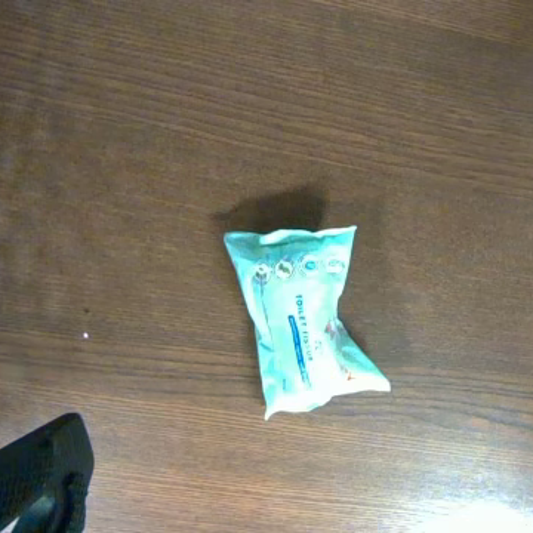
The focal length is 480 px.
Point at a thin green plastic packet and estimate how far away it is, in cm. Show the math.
Pixel: (292, 261)
Edges: (289, 230), (326, 402)
Apparent span = sqrt((326 - 289)^2 + (402 - 230)^2) = 176 px
Physical span ≈ 11.0 cm
Depth = focal length * physical span / apparent span = 480 * 11.0 / 176 = 30.0 cm
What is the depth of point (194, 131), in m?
0.314
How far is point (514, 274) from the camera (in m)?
0.344
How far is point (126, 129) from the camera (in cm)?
30.9
